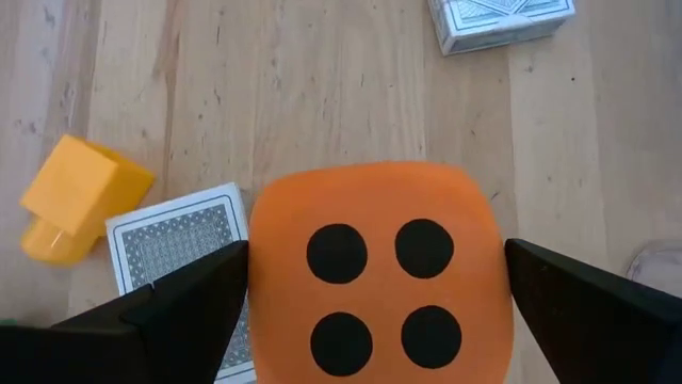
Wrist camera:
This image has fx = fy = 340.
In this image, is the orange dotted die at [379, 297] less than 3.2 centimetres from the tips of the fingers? yes
